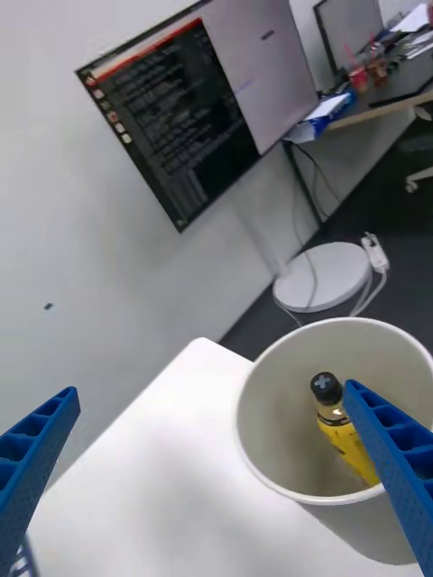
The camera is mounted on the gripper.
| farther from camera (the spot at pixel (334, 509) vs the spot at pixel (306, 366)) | the spot at pixel (306, 366) |
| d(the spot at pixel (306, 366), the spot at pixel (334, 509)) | 0.189 m |
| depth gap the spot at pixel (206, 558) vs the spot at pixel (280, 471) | 0.112 m |
